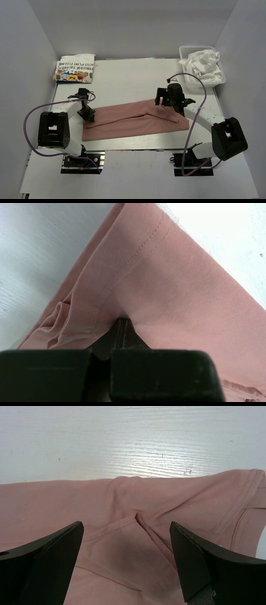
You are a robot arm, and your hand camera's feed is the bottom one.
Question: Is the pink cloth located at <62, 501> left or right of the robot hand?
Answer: Left

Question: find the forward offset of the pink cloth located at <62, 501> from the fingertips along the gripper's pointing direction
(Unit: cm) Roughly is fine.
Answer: About 8 cm

